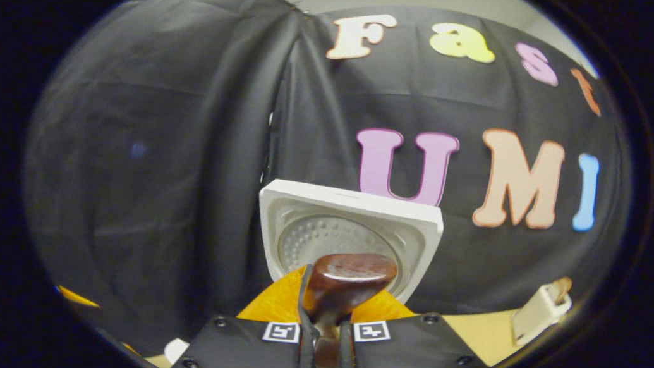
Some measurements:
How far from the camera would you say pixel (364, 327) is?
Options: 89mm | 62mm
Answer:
62mm
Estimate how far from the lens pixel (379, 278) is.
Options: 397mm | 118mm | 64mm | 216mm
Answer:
64mm
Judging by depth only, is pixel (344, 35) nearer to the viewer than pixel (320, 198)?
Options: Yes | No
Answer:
No
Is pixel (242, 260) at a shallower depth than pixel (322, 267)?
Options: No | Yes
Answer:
No
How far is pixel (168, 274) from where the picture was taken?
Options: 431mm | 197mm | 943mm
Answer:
431mm
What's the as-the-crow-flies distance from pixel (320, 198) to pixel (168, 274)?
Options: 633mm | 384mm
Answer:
633mm
